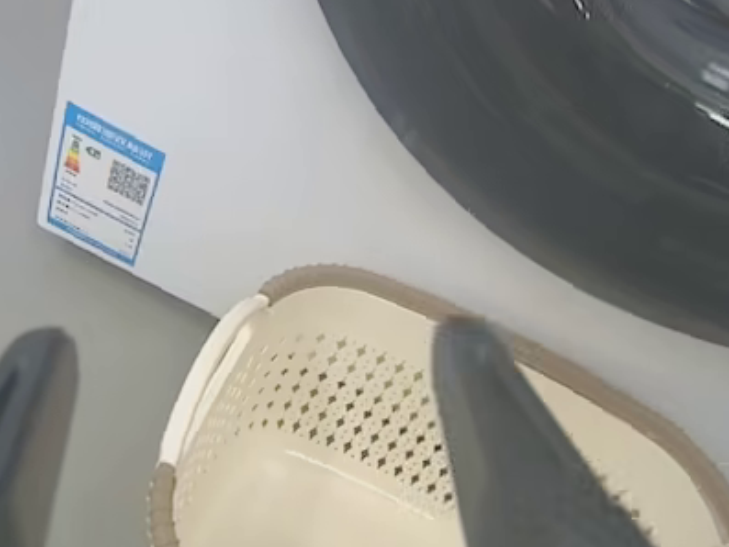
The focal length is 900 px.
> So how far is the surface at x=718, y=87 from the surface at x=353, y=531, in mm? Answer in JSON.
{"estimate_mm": 301}
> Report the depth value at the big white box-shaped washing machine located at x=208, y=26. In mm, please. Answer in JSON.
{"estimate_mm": 412}
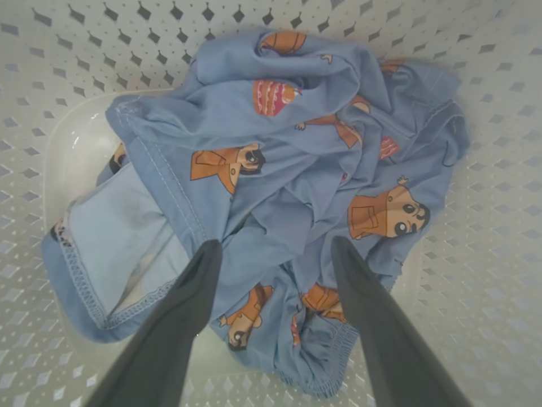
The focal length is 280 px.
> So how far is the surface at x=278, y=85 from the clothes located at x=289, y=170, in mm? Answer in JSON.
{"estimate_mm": 37}
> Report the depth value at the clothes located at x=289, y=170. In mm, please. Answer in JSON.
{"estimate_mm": 126}
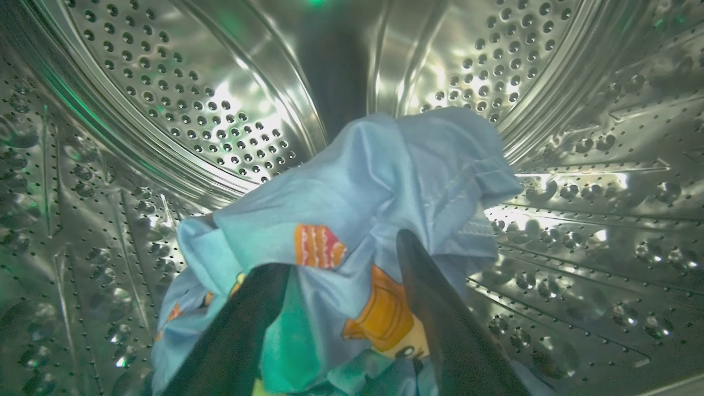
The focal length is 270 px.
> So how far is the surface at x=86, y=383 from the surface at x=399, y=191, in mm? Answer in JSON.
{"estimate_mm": 210}
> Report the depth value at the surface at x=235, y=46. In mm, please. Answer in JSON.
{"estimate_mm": 221}
